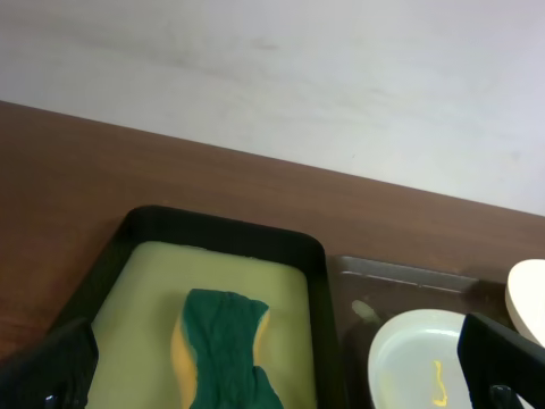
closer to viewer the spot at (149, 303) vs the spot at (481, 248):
the spot at (149, 303)
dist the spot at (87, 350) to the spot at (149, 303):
22.7 cm
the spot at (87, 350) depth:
9.2 cm
